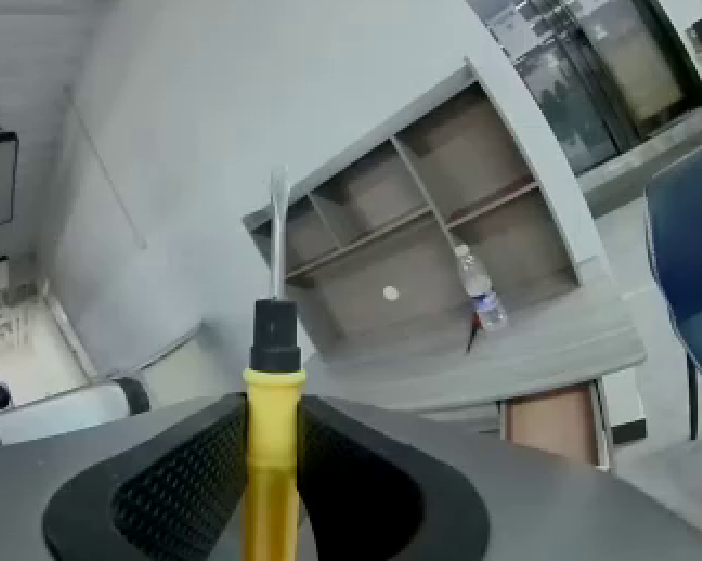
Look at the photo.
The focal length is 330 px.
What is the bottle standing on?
It is standing on a grey desktop in front of the open shelves.
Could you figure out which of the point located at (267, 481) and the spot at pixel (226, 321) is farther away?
the spot at pixel (226, 321)
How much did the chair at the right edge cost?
The photo can't show what the chair cost.
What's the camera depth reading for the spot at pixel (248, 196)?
around 1149 millimetres
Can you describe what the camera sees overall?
A black gripper holds a tool with a yellow handle and a metal shaft in the foreground. Behind it is a grey desk with built-in shelves, with a clear plastic bottle standing on it and a drawer pulled open below. A blue chair is partly visible at the right, and the whole view is tilted.
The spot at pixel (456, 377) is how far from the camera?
around 705 millimetres
